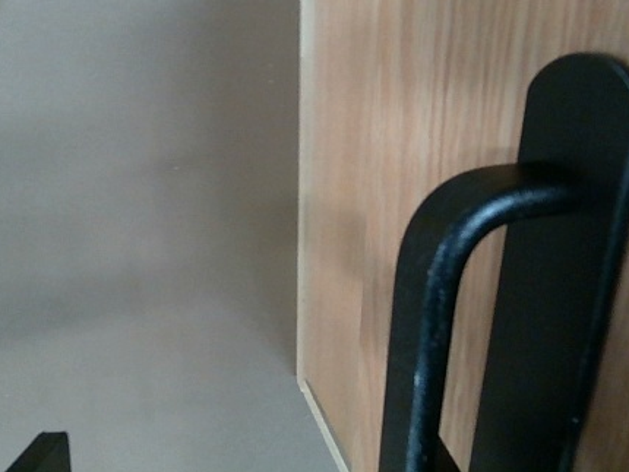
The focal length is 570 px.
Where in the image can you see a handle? (x=441, y=352)
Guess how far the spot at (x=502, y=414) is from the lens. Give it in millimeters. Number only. 151
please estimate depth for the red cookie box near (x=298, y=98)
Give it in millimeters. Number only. not in frame
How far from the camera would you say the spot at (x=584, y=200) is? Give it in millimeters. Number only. 122
